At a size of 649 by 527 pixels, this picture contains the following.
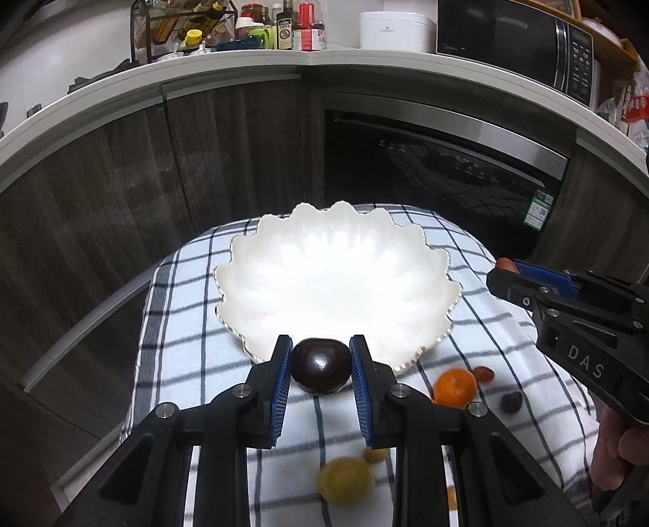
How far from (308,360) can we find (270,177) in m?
0.607

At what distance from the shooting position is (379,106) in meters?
0.514

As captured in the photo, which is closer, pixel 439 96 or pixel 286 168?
pixel 439 96

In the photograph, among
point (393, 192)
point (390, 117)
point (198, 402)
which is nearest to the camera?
point (198, 402)

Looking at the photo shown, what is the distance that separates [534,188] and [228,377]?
0.617 metres

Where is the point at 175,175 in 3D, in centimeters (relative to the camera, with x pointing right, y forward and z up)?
(-28.9, 42.5, 17.5)

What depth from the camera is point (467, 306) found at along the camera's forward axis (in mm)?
325

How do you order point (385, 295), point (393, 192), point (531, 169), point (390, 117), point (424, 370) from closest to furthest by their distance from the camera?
point (424, 370) < point (385, 295) < point (531, 169) < point (390, 117) < point (393, 192)

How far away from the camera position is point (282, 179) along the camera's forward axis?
67.2cm

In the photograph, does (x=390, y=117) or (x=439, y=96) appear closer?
(x=439, y=96)

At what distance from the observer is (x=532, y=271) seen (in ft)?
0.437

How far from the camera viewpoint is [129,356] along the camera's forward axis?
1.498ft

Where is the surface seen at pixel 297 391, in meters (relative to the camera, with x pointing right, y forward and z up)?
(-0.027, 0.245, -0.133)

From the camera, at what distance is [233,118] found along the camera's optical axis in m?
0.466

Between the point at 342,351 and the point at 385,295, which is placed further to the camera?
the point at 385,295

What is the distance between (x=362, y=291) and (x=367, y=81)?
49.5 cm

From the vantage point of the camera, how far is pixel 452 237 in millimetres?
436

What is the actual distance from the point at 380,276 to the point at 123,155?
477mm

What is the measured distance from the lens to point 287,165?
663mm

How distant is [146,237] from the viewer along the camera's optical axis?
0.424 meters

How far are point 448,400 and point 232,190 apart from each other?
57.2cm

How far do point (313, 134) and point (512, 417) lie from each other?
0.759 meters

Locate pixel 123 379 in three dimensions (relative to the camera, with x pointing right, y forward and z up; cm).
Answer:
(-50.4, 45.2, -28.2)
